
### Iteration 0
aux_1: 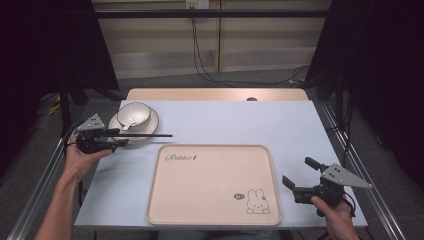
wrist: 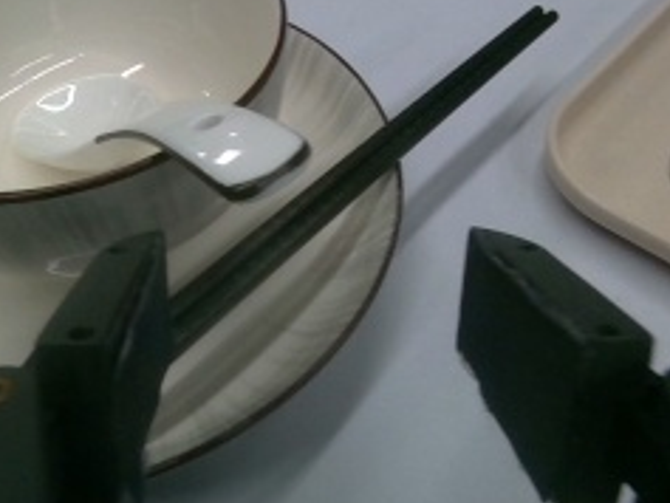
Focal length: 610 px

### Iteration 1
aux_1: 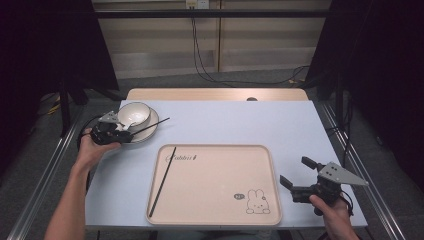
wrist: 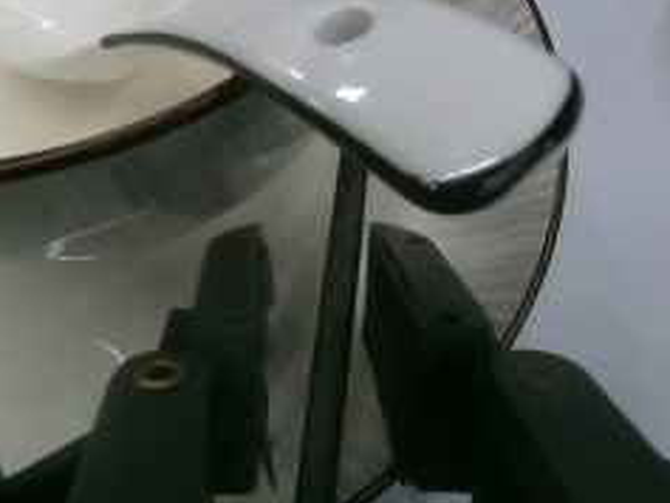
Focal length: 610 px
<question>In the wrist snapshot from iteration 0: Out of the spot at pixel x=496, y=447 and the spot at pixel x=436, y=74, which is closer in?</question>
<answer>Looks like the spot at pixel x=496, y=447.</answer>
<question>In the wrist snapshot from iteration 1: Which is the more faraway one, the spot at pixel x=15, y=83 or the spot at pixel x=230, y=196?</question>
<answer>The spot at pixel x=15, y=83 sits farther back.</answer>
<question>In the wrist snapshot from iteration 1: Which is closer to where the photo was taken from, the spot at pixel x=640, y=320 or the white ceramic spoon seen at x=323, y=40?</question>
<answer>The white ceramic spoon seen at x=323, y=40, I think.</answer>
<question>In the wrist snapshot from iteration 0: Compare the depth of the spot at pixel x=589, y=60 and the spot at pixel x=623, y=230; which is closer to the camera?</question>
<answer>The spot at pixel x=623, y=230 is nearer.</answer>
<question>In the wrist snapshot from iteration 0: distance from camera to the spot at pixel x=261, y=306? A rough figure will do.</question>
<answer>Approximately 175 millimeters.</answer>
